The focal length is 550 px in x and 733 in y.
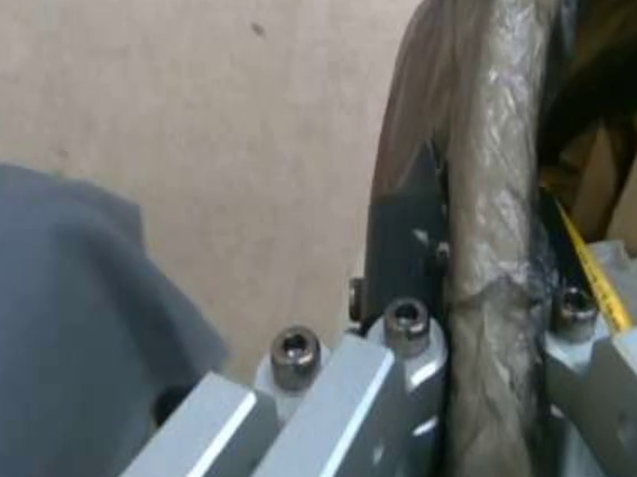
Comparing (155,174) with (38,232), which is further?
(155,174)

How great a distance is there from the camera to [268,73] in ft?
2.371

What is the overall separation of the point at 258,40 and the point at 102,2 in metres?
0.243

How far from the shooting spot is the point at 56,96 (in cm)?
72.9

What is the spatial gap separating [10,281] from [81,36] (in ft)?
1.941

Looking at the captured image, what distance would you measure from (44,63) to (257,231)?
0.376 m

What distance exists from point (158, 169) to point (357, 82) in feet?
0.835

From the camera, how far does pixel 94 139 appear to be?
0.689 metres

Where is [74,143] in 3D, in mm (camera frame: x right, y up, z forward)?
(-288, 86, 688)

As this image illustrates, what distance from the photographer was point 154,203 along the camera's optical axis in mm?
636

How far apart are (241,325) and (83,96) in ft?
1.123

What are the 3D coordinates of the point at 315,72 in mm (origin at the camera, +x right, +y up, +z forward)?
(-1, 164, 716)

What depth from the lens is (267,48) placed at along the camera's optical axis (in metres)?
0.744

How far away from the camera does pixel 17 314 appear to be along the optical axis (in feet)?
0.861

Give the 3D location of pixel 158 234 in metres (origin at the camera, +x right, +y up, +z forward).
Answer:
(-0.168, 0.004, 0.615)

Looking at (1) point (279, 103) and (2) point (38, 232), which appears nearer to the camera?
(2) point (38, 232)

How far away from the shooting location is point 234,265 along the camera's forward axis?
1.930 feet

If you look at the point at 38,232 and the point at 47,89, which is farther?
the point at 47,89

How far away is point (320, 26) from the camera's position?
2.493 ft

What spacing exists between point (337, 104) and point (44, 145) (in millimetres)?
351

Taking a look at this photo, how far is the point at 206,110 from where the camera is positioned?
69.9cm
